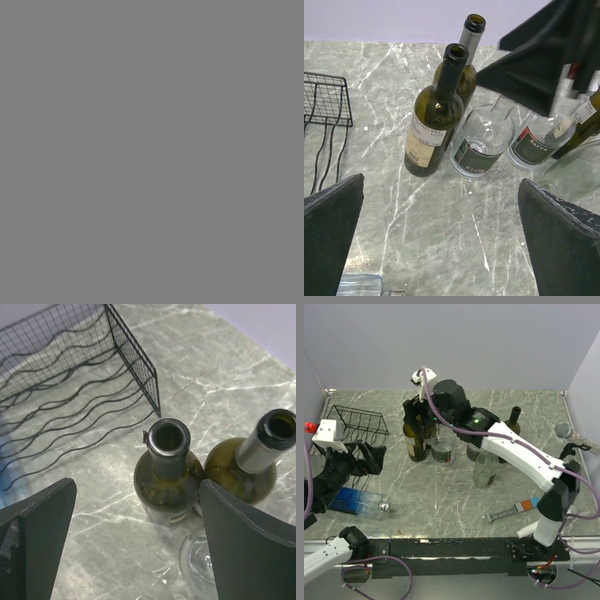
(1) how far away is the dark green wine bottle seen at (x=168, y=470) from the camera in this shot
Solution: ~0.206 m.
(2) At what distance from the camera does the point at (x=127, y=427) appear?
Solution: ~0.496 m.
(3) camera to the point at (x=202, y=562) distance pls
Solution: ~0.418 m.
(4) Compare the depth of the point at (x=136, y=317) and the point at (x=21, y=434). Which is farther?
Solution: The point at (x=136, y=317).
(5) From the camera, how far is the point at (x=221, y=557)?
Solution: ~0.105 m.
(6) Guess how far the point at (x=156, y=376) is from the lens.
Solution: ~0.388 m.
